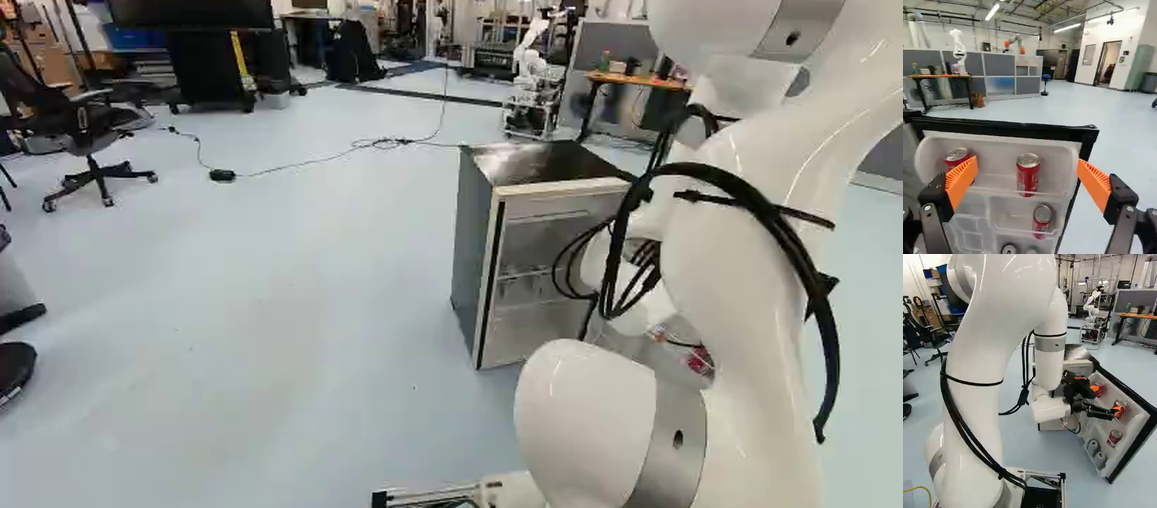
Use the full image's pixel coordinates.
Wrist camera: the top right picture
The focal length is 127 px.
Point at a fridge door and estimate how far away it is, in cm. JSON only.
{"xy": [1012, 128], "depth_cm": 30.0}
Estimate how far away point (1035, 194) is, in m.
0.34
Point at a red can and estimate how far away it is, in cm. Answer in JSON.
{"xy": [1028, 175], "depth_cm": 29.1}
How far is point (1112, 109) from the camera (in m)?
3.44
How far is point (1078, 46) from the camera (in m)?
8.81
